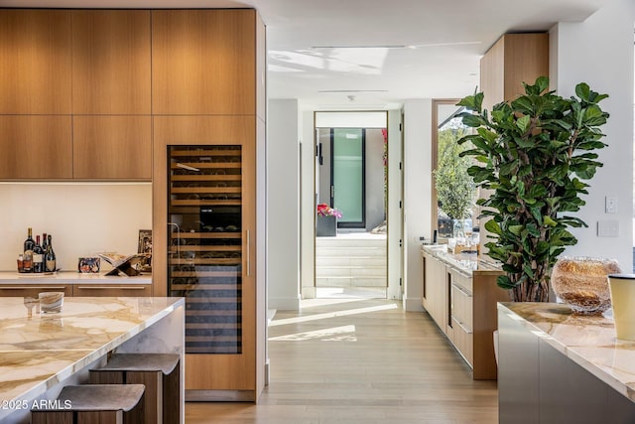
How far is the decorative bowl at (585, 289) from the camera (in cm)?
210.2
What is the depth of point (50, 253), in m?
4.078
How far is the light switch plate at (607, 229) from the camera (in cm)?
403.1
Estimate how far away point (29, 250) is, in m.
3.984
